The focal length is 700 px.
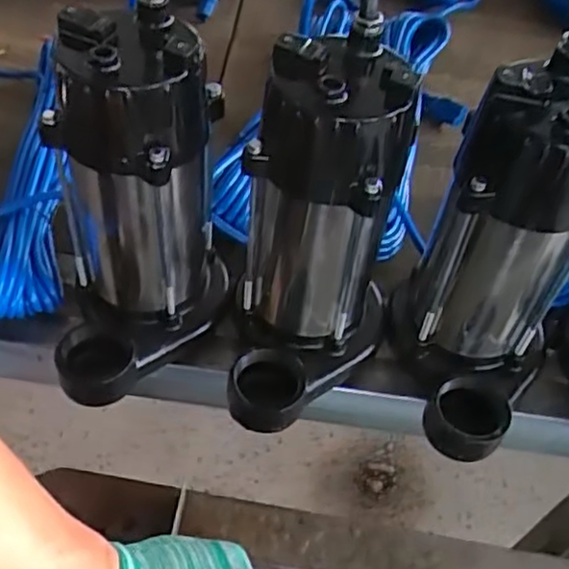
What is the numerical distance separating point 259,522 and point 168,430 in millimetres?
950

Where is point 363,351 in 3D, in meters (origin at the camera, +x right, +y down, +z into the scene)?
(0.060, 0.051, 0.533)

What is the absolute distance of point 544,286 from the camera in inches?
18.91

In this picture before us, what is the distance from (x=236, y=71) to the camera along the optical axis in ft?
2.58

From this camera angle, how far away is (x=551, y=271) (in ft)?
1.55

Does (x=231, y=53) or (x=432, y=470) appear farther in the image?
(x=432, y=470)

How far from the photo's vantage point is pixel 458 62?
83.9 cm

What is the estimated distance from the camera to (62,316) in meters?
0.56

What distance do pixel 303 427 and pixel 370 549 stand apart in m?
0.93

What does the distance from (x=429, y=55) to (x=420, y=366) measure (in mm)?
428

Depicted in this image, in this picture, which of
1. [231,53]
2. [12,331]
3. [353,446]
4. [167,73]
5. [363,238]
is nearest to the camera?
[167,73]

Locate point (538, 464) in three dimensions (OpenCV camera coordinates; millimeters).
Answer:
(487, 345, 1339)

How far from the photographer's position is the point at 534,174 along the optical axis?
1.320 feet

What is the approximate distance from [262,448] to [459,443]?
94.7 cm

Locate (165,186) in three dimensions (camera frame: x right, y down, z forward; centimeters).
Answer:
(-7.3, -6.0, 42.9)

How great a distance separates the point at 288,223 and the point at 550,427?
261 millimetres

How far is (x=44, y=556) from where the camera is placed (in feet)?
0.99

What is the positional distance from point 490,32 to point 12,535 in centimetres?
78.6

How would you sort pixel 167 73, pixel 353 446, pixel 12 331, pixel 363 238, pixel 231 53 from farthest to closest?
1. pixel 353 446
2. pixel 231 53
3. pixel 12 331
4. pixel 363 238
5. pixel 167 73

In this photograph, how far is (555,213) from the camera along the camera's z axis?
1.325 ft

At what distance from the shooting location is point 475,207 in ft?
1.39

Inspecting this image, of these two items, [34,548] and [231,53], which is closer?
[34,548]

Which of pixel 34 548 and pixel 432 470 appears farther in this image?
pixel 432 470
